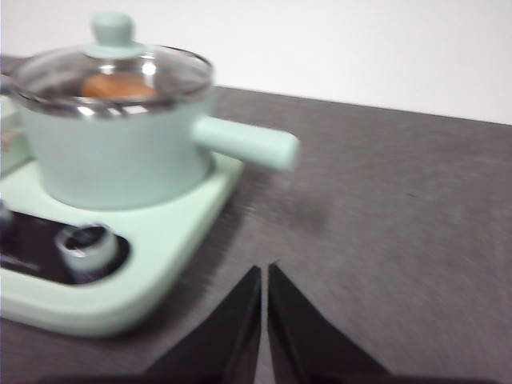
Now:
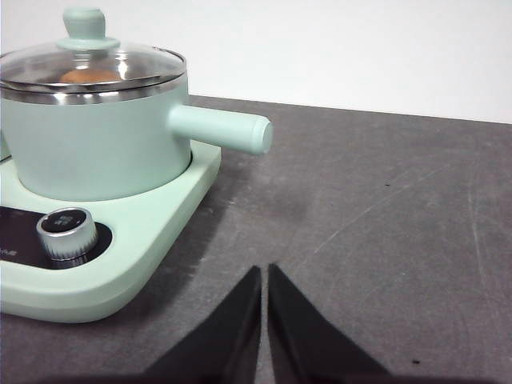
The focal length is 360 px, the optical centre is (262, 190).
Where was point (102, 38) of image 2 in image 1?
[129, 43]
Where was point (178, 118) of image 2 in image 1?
[203, 131]
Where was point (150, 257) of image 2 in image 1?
[168, 273]
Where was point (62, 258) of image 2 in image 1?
[83, 276]
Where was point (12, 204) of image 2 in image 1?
[33, 211]
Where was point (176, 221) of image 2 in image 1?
[195, 234]
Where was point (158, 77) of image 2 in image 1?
[185, 89]
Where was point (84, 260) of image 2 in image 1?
[104, 276]
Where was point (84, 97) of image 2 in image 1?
[110, 111]
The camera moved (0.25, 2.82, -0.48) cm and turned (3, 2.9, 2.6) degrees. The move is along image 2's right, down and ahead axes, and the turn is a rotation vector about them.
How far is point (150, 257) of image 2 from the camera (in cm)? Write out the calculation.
Same point in image 1: (168, 273)
Lens distortion: small
Corrected for the turn = (168, 273) rotated by (-3, -2.9, -2.6) degrees = (151, 299)
Shift in y = 299 - 257 = 42 px
Pixels from centre = 299 - 190 = 109 px
Depth = (focal length * move down - pixels from centre * move ahead) / shift = (360 * 2.82 - 109 * (-0.48)) / 42 = (1015.2 - (-52.32)) / 42 = 1067.52 / 42 = 25.4 cm
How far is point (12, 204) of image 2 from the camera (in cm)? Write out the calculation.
Same point in image 1: (33, 211)
Lens distortion: small
Corrected for the turn = (33, 211) rotated by (-3, -2.9, -2.6) degrees = (7, 242)
Shift in y = 242 - 204 = 38 px
Pixels from centre = 242 - 190 = 52 px
Depth = (focal length * move down - pixels from centre * move ahead) / shift = (360 * 2.82 - 52 * (-0.48)) / 38 = (1015.2 - (-24.96)) / 38 = 1040.16 / 38 = 27.4 cm
